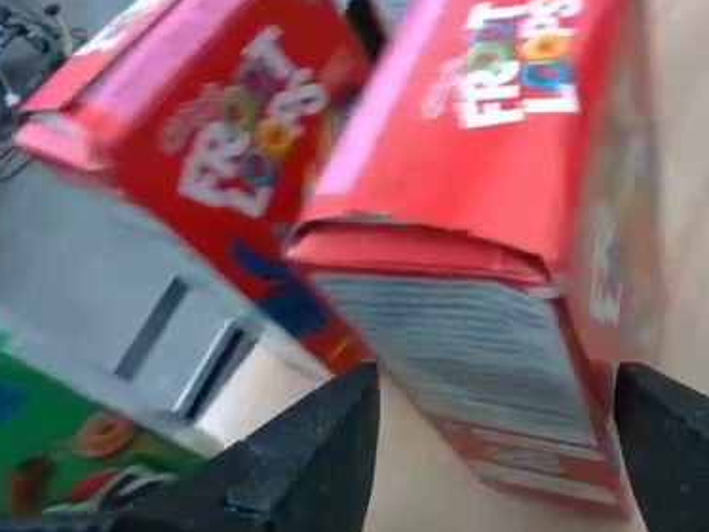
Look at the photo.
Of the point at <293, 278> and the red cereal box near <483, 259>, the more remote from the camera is the point at <293, 278>.
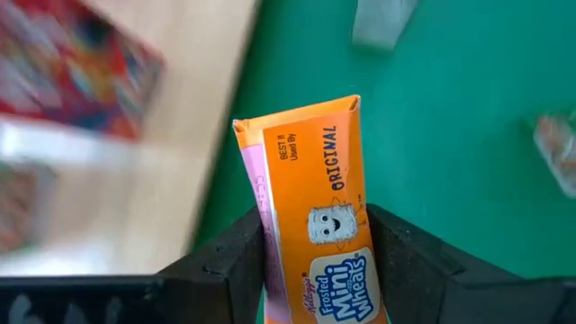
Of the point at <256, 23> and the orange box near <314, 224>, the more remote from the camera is the point at <256, 23>.
